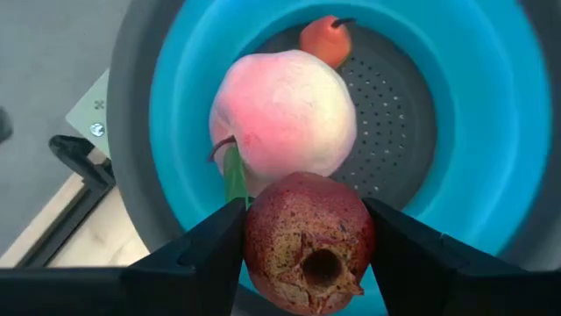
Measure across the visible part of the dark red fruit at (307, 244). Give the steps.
Actual span ≈ 4.0 cm
Edge pixels: (245, 228), (370, 260)
Span in the image = √((370 - 245)² + (260 - 228)²) = 129 px
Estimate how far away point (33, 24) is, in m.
0.34
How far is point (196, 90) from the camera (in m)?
0.14
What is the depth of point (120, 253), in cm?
32.7
